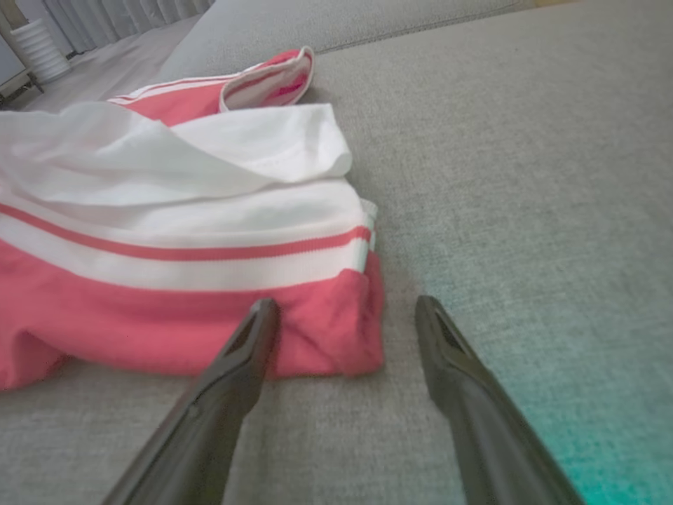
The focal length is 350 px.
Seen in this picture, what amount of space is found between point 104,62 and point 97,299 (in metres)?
3.253

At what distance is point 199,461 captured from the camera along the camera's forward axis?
0.060m

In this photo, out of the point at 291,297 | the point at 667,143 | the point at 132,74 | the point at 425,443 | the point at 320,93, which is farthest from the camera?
the point at 132,74

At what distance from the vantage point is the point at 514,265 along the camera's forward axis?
100 mm

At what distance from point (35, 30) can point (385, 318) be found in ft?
11.609

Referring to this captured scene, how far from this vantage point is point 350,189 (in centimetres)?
11.2

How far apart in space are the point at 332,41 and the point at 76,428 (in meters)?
0.479

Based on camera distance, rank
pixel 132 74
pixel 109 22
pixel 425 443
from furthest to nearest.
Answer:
pixel 109 22 → pixel 132 74 → pixel 425 443

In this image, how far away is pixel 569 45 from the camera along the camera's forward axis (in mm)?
195

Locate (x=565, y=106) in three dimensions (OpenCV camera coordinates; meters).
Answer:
(0.098, -0.063, 0.150)

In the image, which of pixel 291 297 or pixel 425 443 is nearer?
pixel 425 443

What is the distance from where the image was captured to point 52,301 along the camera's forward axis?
109 mm

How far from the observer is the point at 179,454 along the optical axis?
59 mm

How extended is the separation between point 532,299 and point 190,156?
0.378 feet

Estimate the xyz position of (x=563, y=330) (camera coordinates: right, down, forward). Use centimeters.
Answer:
(5.7, 2.0, 8.5)

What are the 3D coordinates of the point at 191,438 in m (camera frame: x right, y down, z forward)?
(-0.027, 0.035, 0.062)

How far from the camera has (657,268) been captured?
91mm

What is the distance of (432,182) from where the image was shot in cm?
13.1

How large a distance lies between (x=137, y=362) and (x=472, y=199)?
0.384 feet

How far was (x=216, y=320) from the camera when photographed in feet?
0.333

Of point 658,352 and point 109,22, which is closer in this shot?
point 658,352

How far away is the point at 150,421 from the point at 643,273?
13.9cm

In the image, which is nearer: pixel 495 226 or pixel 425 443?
pixel 425 443
